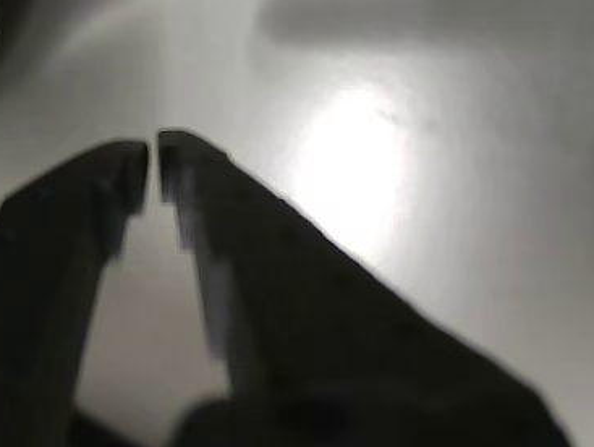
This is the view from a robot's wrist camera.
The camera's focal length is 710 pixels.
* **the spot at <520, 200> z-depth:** 13.4 cm.
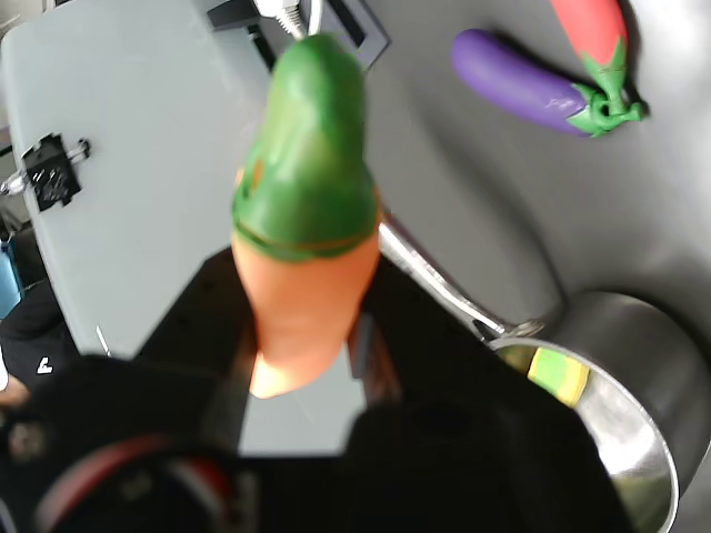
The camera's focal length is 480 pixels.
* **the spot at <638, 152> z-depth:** 25.0 cm.
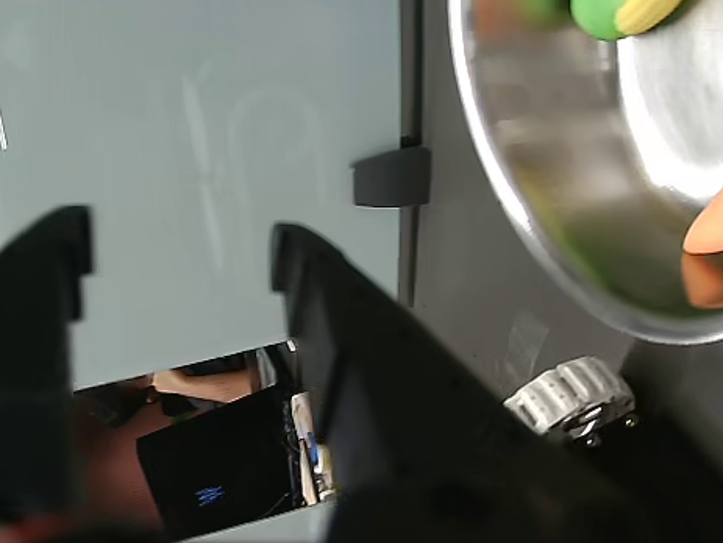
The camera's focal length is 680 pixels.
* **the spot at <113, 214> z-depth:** 49.9 cm.
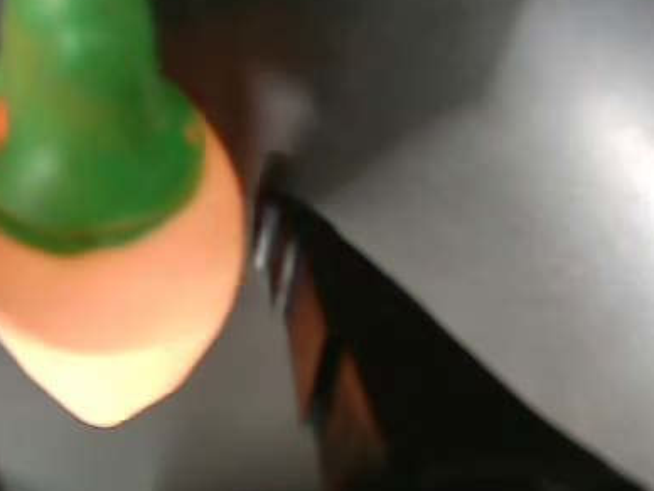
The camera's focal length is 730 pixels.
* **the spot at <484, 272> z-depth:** 14.0 cm.
